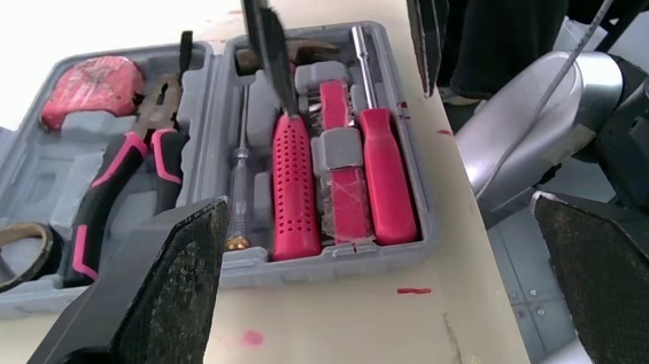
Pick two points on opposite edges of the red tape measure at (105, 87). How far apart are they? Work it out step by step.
Real size ~ 6.3 cm
Opposite edges: (46, 100), (142, 79)
Apparent size = sqrt((142 - 46)**2 + (100 - 79)**2) = 98 px
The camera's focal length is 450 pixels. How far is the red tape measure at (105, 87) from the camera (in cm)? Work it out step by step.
Depth = focal length * real size / apparent size = 450 * 6.3 / 98 = 28.9 cm
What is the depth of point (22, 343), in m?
0.204
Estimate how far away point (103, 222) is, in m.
0.236
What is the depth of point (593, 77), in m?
0.368
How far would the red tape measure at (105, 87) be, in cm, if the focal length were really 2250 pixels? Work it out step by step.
Depth = focal length * real size / apparent size = 2250 * 6.3 / 98 = 144.6 cm
